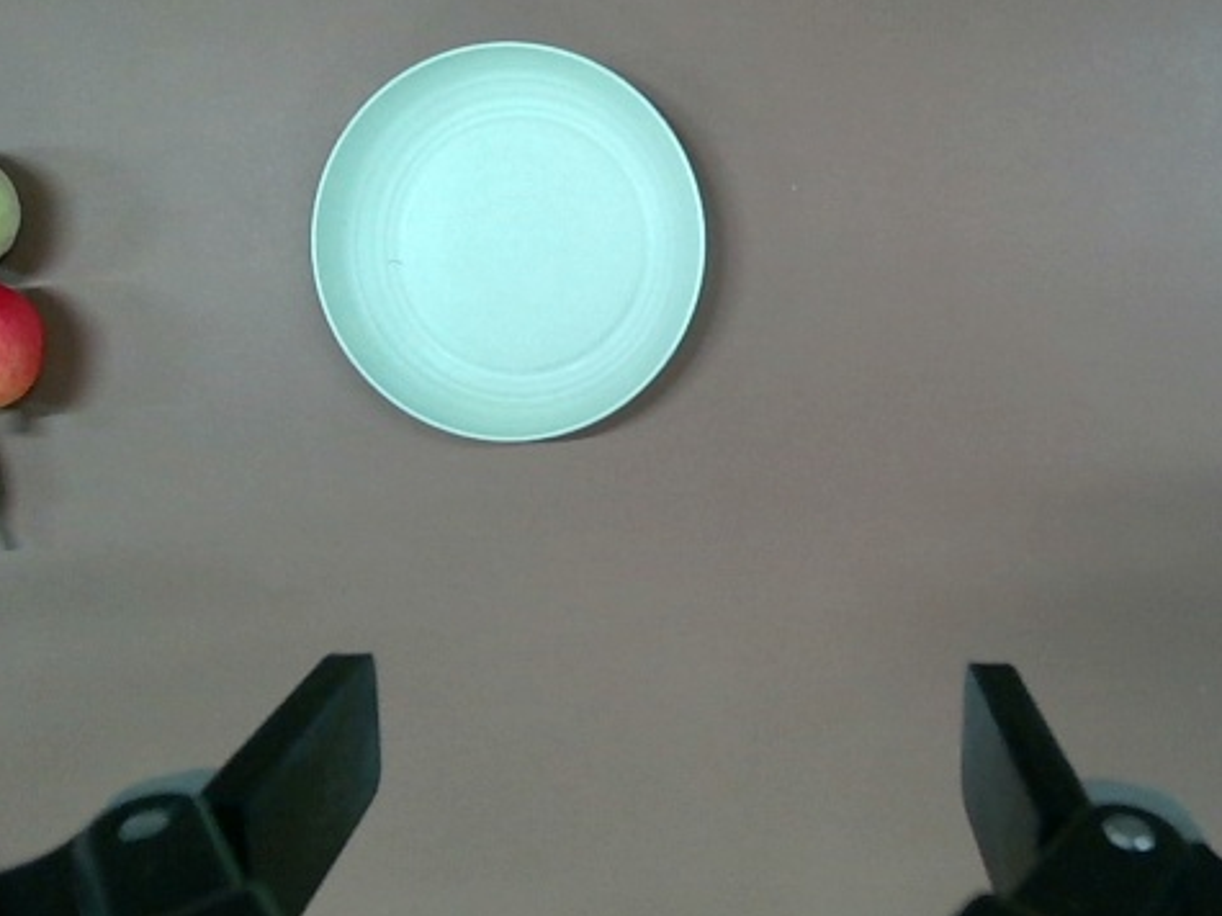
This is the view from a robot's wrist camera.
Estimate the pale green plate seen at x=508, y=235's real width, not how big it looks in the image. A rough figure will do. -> 0.23 m.
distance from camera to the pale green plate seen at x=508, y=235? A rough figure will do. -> 0.58 m.
